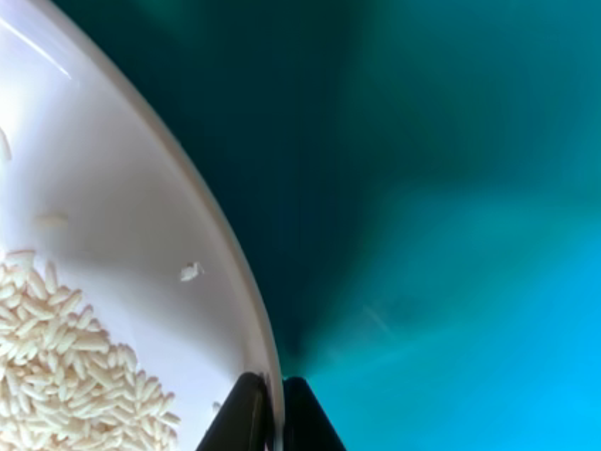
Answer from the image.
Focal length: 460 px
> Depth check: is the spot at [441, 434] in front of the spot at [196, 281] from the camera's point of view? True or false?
False.
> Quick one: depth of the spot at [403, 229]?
8.9 cm.
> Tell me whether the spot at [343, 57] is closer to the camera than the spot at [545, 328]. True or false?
True.
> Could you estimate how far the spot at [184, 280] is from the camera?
8.3 cm.
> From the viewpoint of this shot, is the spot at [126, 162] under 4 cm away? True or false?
False.
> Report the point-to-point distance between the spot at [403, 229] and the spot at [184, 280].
4.2 cm.
